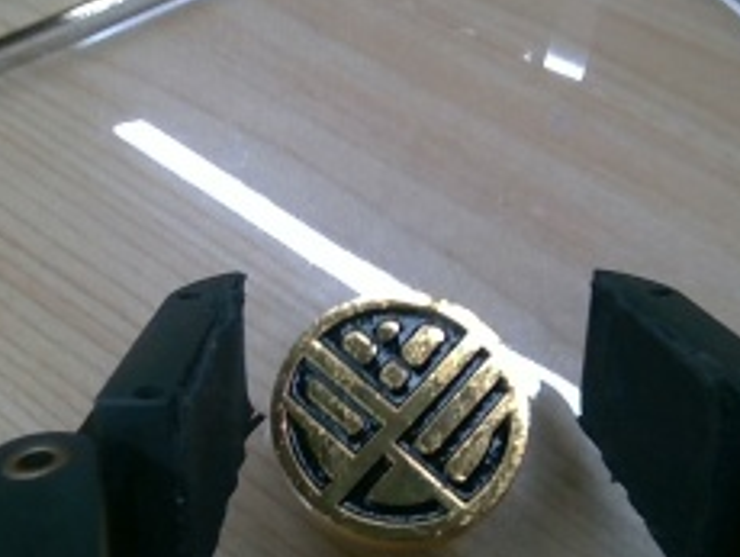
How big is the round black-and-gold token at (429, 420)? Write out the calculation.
True size ≈ 3.2 cm
Opposite edges: (271, 420), (526, 420)
Size in pixels = 526 - 271 = 255 px
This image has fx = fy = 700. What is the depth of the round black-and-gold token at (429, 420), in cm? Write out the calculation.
Distance from the camera = focal length · true size / size in pixels = 700 · 3.2 / 255 = 8.8 cm
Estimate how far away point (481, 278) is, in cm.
13.0
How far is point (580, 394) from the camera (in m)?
0.118
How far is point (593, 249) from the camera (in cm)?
13.2
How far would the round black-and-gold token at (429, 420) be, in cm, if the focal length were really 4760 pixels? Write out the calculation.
Distance from the camera = focal length · true size / size in pixels = 4760 · 3.2 / 255 = 59.7 cm
